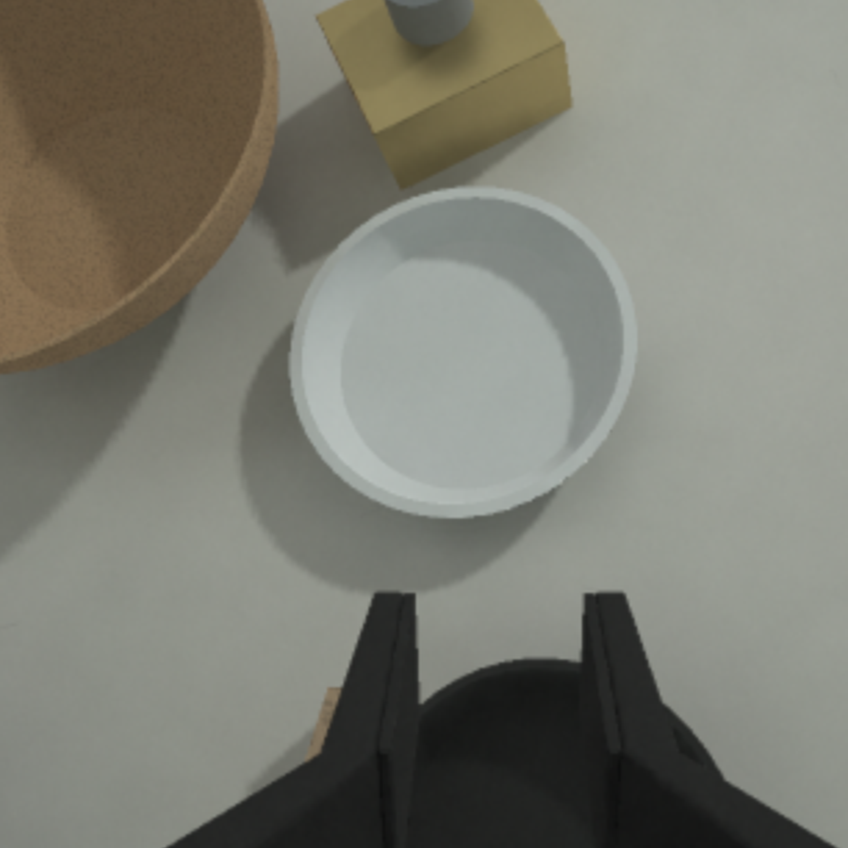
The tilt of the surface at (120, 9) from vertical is 39 degrees.
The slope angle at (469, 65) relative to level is 0 degrees.
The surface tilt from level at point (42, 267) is 0 degrees.
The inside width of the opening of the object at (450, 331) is 9 cm.
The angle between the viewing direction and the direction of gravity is 21 degrees.
